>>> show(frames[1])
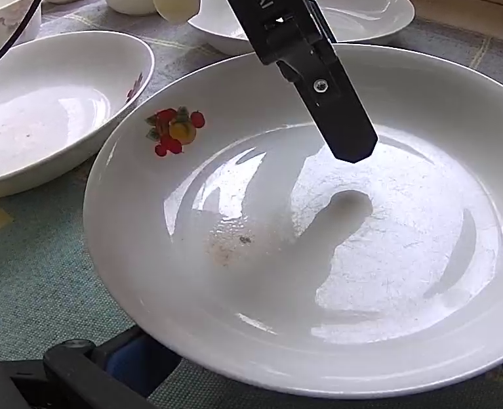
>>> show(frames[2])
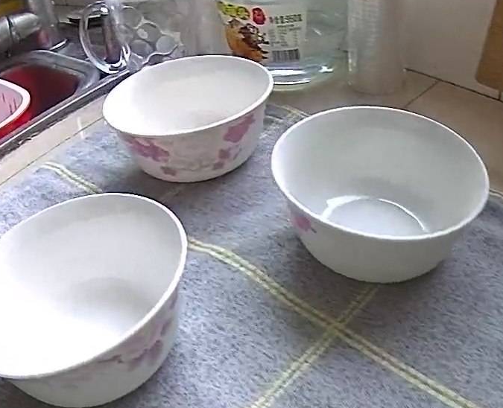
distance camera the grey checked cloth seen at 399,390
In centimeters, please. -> 23 centimeters.
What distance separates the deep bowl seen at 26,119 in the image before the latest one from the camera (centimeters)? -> 31 centimeters.
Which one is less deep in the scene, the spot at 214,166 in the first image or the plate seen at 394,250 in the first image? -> The plate seen at 394,250 in the first image.
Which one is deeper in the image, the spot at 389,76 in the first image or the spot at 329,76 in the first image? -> The spot at 389,76 in the first image.
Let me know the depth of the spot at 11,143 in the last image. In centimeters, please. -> 45 centimeters.
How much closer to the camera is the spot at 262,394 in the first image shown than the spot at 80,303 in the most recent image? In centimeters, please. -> 12 centimeters.
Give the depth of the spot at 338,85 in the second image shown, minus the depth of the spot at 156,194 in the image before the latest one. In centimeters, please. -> 29 centimeters.
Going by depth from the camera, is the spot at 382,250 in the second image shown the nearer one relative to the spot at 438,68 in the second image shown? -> Yes.
